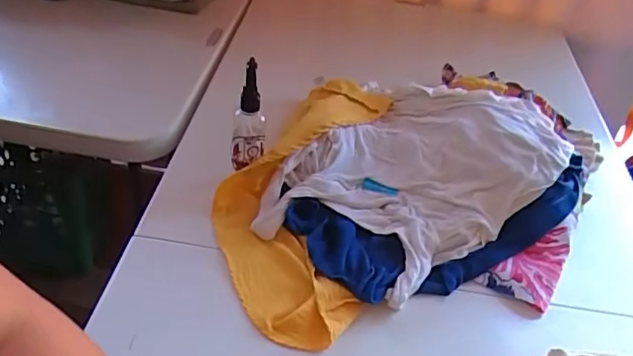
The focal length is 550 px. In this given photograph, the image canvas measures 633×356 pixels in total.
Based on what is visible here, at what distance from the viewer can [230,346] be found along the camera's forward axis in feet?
2.048

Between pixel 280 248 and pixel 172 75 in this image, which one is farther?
pixel 172 75

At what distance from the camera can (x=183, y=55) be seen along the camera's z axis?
1171 mm

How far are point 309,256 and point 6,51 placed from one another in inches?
39.13

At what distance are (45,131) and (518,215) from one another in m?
0.720

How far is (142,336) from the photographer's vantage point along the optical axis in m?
0.652

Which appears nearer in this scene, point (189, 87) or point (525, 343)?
point (525, 343)

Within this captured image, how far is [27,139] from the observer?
0.855 m

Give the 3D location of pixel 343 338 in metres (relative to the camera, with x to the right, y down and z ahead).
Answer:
(0.032, 0.187, 0.629)

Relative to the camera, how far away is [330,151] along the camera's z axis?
0.788 m

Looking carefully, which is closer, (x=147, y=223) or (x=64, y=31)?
(x=147, y=223)

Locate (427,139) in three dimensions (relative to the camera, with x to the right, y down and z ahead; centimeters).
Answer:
(16.9, -5.8, 83.4)

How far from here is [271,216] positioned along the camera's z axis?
0.735m

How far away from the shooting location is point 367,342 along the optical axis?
63.7 cm

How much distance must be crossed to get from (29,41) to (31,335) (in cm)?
115.0

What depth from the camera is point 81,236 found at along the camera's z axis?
1.454m

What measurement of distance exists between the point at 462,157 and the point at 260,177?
0.957 ft

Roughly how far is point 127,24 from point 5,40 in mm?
292

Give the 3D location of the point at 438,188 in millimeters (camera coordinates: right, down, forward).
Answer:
(173, 16, 778)

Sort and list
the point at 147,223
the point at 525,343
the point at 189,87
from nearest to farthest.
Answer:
1. the point at 525,343
2. the point at 147,223
3. the point at 189,87

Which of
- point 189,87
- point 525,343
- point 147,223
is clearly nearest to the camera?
point 525,343

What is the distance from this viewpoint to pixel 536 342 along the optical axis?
2.197 feet

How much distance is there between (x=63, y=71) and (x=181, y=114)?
0.325m
